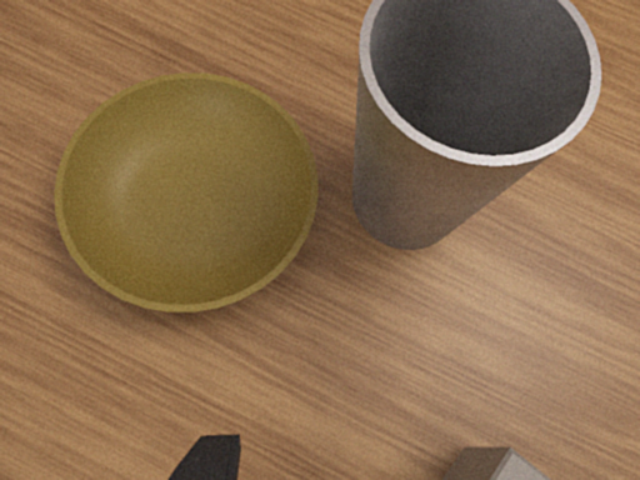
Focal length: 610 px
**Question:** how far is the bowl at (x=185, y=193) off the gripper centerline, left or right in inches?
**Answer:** left: 3 inches

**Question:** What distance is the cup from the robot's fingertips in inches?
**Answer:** approx. 6 inches

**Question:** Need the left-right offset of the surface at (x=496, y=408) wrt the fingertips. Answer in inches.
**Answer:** right: 2 inches

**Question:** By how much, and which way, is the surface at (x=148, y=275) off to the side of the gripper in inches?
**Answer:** left: 4 inches

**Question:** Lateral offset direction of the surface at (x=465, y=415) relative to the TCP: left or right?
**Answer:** right

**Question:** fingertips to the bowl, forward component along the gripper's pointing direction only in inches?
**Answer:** approx. 6 inches

